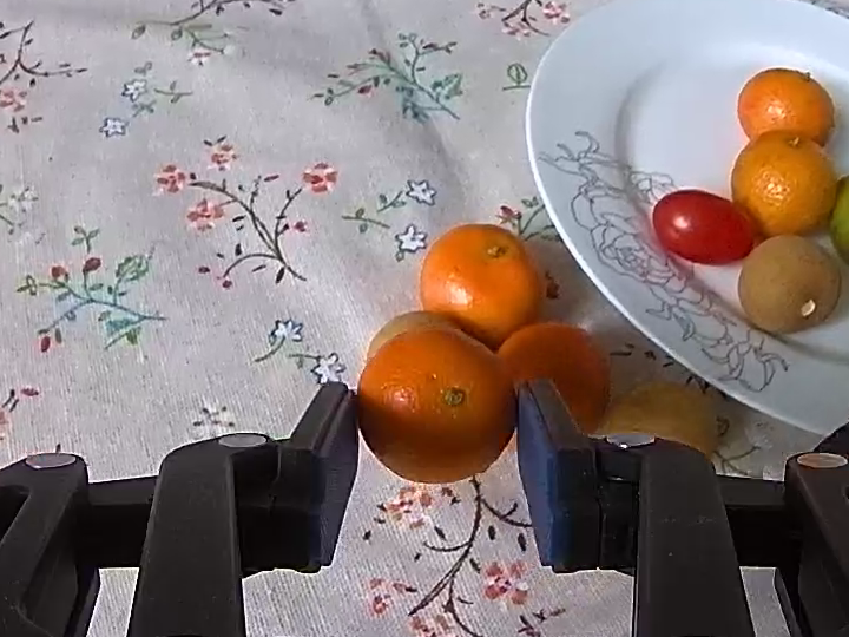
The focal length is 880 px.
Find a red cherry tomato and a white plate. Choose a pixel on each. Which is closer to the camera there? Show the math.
Red cherry tomato: pixel (708, 230), depth ≈ 24.2 cm
White plate: pixel (634, 92), depth ≈ 29.9 cm
Depths: 24.2 < 29.9
Closer: red cherry tomato
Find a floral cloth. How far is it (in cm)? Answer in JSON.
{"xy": [104, 192], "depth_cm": 25.1}
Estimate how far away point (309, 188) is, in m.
0.26
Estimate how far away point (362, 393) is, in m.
0.15
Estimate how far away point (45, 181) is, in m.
0.25
